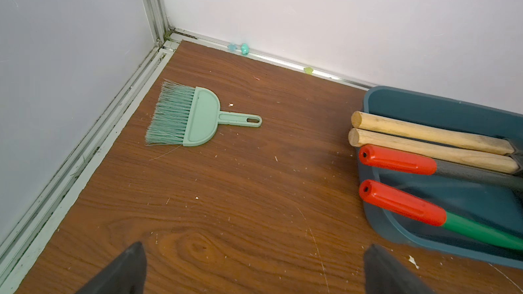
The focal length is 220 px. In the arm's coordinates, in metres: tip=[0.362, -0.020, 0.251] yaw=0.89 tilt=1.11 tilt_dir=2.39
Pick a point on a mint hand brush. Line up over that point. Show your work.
Mint hand brush: at (195, 119)
Where the gripper would land: (224, 281)
Gap right in the image ≈ -0.068 m
Gap up in the image ≈ 0.222 m
Image right, in the arm's axes = (cos(yaw), sin(yaw)) = (cos(0.89), sin(0.89)) = (0.629, 0.777)
Image up, in the arm's axes = (-sin(yaw), cos(yaw)) = (-0.777, 0.629)
Move = gap right × image right + gap up × image up = -0.068 × (0.629, 0.777) + 0.222 × (-0.777, 0.629) = (-0.215, 0.087) m
Target = tip + move = (0.362, -0.020) + (-0.215, 0.087) = (0.147, 0.067) m
Length of the move = √((-0.215)² + 0.087²) = 0.232 m
Lined up before moving (within 0.02 m)? 0.232 ≥ 0.02, so no
